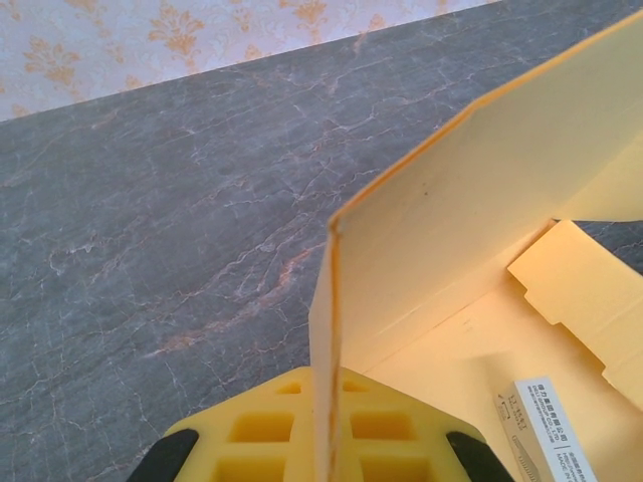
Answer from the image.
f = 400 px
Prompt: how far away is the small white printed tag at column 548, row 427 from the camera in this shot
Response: ~0.146m.

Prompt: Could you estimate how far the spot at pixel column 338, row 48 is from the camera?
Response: ~0.406m.

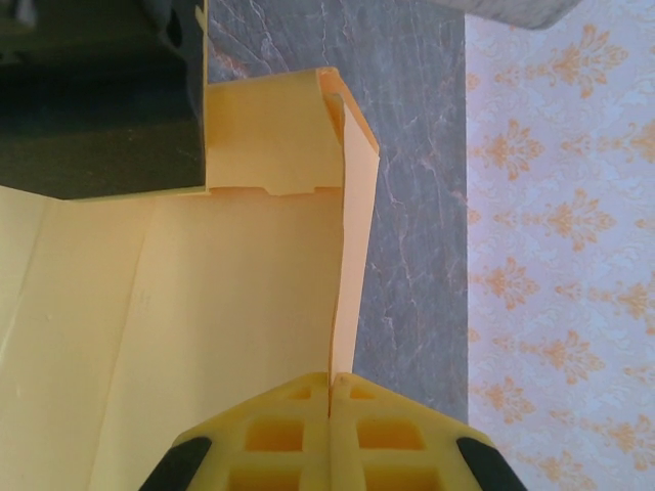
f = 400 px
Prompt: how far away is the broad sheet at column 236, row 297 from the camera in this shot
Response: ~0.154m.

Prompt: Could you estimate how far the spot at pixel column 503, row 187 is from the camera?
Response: ~0.416m.

